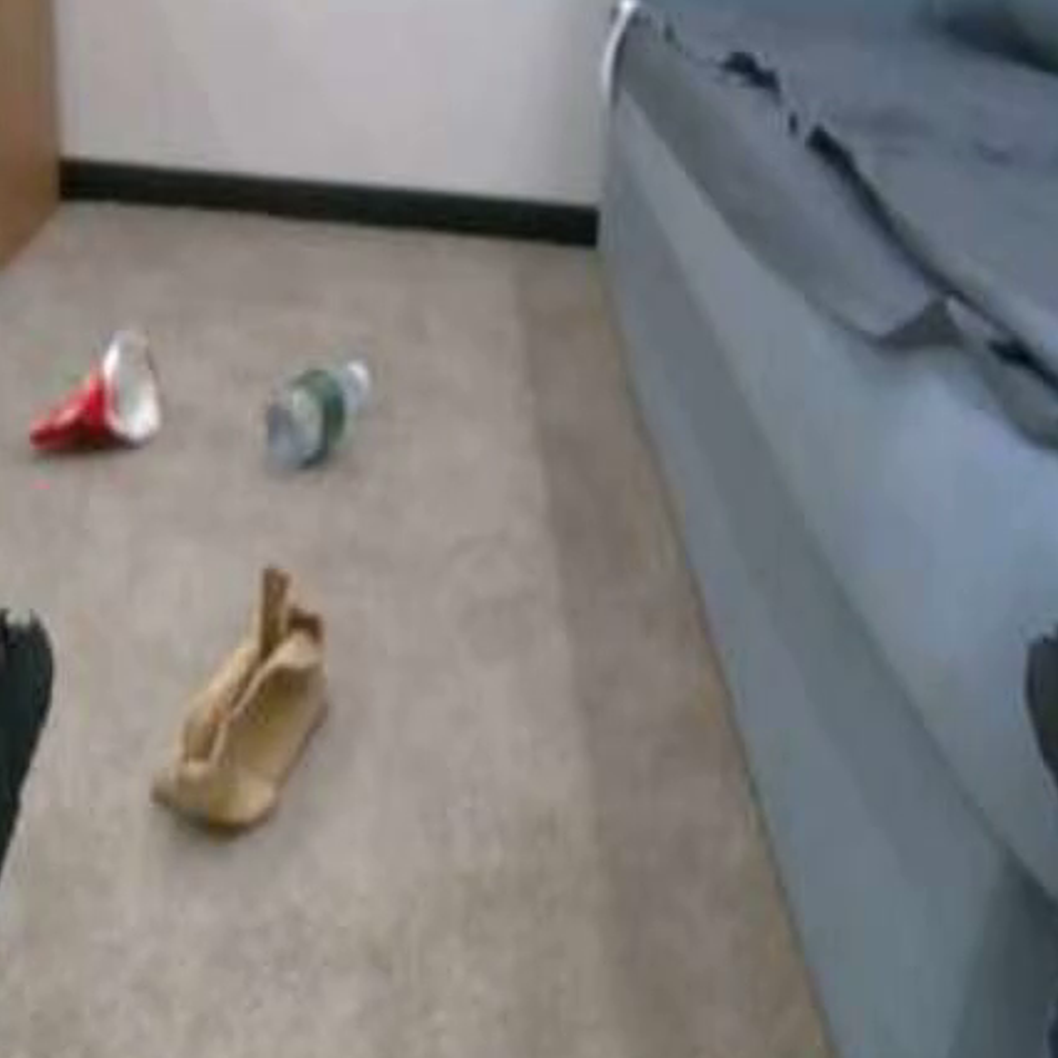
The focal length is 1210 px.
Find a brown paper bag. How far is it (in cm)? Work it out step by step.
Position in the image: (257, 721)
Opposite edges: (197, 825), (310, 610)
Size in pixels = √((310 − 197)² + (825 − 610)²) = 243 px
Actual size ≈ 15.0 cm
Distance from the camera = focal length × actual size ÷ size in pixels = 1210 × 15.0 ÷ 243 = 74.7 cm
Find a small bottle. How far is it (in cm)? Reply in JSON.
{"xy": [316, 413], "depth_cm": 114.4}
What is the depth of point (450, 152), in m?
1.811
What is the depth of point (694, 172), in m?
1.015
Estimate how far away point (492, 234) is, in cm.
186.1
